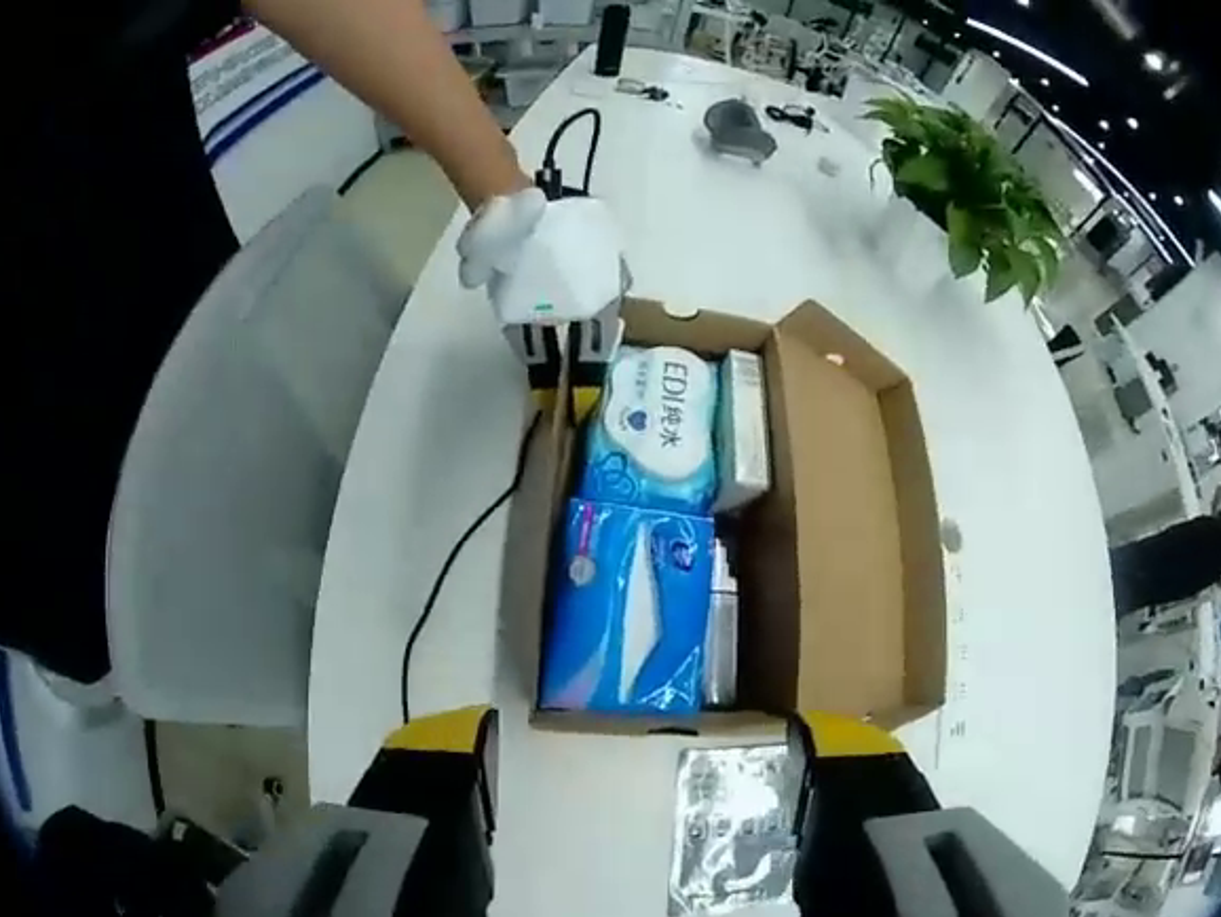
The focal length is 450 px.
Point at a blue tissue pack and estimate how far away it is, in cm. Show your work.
Position in the image: (630, 590)
Opposite edges: (552, 602), (705, 617)
Span in the image = √((705 - 552)² + (617 - 602)²) = 154 px
Actual span ≈ 9.5 cm
Depth = focal length × actual span / span in the image = 450 × 9.5 / 154 = 27.8 cm
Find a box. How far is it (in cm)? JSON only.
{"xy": [841, 607], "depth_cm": 27.2}
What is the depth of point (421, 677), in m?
0.279
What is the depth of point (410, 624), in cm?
28.9
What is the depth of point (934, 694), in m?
0.274
